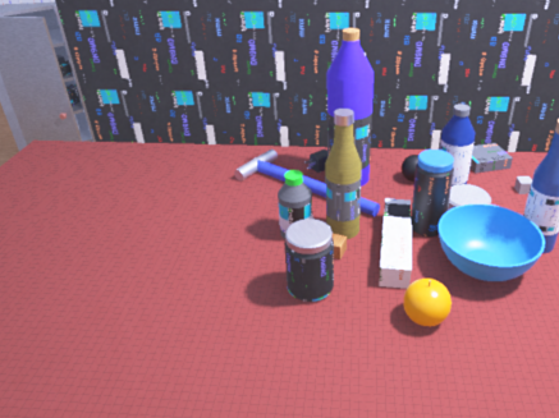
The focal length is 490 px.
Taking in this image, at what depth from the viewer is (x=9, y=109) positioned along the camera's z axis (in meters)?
2.323

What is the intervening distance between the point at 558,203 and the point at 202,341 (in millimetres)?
578

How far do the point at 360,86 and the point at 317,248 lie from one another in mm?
348

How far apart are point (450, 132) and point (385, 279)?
0.342 metres

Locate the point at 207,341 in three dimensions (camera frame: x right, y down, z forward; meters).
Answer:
(-0.097, 0.183, 0.699)

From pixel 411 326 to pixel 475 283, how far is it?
14.3 centimetres

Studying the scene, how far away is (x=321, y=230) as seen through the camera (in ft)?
2.326

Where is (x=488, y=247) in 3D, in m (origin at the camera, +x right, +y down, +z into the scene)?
(0.356, 0.066, 0.806)

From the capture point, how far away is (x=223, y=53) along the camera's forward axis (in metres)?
1.333

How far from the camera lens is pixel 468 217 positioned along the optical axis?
2.678ft

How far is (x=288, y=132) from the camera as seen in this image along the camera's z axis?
144.2 centimetres

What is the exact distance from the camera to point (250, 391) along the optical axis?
0.629m

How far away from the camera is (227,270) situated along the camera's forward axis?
0.817 m

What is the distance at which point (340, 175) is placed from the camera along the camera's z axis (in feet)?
2.578

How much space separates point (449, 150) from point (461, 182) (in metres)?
0.078

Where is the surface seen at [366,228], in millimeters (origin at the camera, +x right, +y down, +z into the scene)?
(160, 35, 883)

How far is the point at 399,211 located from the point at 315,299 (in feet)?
0.771

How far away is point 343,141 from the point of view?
2.509 feet
